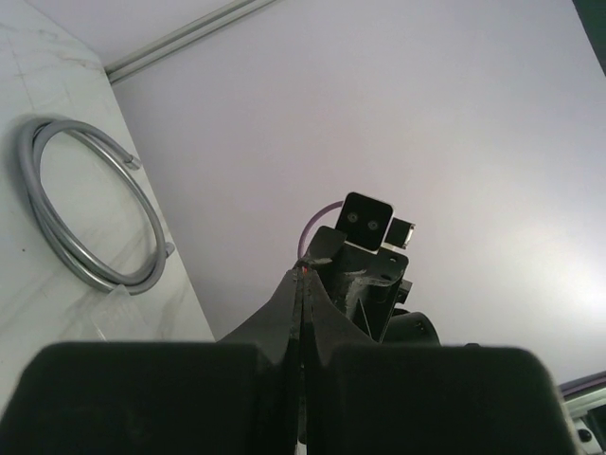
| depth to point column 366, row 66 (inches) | 30.5 |
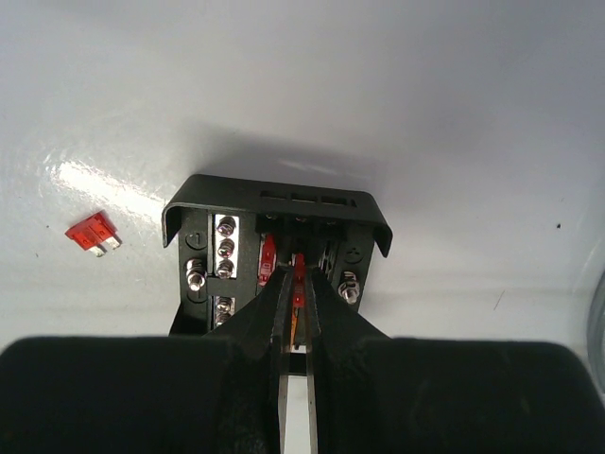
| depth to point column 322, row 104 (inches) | 6.0 |
